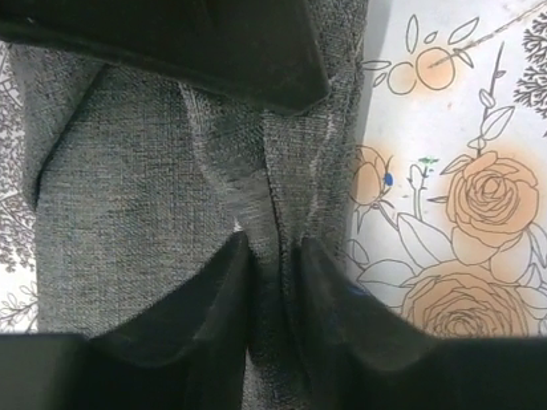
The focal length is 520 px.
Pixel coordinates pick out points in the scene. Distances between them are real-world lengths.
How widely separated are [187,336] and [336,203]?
8.9cm

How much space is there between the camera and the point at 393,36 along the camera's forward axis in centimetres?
15.6

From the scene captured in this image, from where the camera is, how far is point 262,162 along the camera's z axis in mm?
141

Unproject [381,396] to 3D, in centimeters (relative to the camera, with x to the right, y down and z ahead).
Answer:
(0.9, 1.5, 4.3)

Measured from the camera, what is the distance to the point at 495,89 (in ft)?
0.494

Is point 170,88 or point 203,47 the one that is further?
point 170,88

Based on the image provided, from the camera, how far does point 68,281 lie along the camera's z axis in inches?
7.00

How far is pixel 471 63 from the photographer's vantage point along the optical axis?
15.1 centimetres

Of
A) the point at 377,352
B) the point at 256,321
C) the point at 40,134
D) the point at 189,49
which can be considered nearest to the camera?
the point at 377,352

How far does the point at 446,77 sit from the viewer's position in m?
0.153

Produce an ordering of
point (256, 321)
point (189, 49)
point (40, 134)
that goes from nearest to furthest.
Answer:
point (189, 49) < point (256, 321) < point (40, 134)

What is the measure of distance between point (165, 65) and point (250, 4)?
0.072 feet

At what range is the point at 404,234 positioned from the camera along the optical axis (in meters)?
0.163

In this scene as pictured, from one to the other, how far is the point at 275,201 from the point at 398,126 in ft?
0.157

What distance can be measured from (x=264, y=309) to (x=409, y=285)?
5.0 cm

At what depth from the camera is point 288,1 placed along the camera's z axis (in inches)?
4.39

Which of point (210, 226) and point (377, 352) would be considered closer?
point (377, 352)

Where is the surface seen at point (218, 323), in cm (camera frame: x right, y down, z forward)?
(-0.9, 1.9, 8.6)

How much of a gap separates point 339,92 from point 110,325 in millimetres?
107

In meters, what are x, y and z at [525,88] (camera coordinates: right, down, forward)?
(0.073, -0.034, 0.148)

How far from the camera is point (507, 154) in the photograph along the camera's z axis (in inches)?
5.99

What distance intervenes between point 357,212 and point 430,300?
36 millimetres

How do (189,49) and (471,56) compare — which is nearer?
(189,49)
